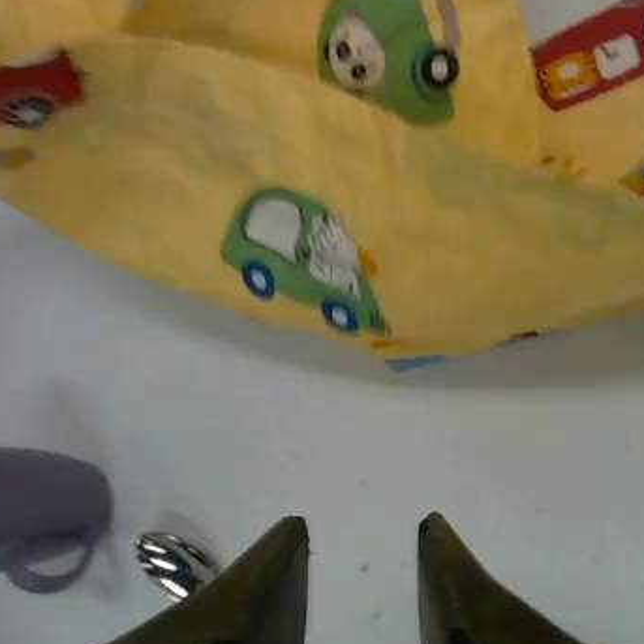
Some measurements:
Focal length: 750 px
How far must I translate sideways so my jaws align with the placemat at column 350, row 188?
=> Left 0.8 cm
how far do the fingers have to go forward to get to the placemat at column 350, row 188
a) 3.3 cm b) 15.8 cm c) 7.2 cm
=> b) 15.8 cm
